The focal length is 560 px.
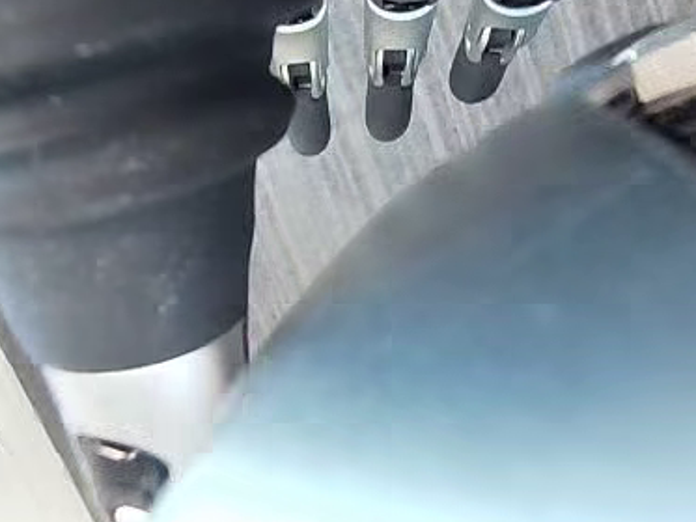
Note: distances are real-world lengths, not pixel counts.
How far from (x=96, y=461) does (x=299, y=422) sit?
2.6cm

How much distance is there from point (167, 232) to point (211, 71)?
16mm

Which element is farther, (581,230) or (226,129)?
(581,230)

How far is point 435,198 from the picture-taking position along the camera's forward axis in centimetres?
8.9

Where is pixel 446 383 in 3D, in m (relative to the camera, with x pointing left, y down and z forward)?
(-0.012, 0.016, 0.073)

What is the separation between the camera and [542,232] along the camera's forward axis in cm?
8.6

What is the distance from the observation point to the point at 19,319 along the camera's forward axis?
57mm

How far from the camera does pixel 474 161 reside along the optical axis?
0.10 metres

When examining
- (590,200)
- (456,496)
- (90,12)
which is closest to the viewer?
(90,12)

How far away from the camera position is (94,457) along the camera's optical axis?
64 mm

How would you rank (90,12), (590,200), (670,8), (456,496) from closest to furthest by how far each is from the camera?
(90,12)
(456,496)
(590,200)
(670,8)

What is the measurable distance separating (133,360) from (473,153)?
0.07m

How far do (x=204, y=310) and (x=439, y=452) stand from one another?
0.03 m

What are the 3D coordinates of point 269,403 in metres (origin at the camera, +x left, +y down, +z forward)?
(0.010, 0.019, 0.072)

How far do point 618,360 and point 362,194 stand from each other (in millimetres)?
624

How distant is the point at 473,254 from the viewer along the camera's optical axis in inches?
3.29

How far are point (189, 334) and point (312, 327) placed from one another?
20 mm

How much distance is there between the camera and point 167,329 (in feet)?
0.19

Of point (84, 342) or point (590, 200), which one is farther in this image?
point (590, 200)

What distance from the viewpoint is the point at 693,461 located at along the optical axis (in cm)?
6.6

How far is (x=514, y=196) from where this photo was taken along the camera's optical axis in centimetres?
9.0

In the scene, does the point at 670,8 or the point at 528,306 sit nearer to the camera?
the point at 528,306

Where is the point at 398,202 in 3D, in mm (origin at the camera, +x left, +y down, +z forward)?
(-7, -9, 89)
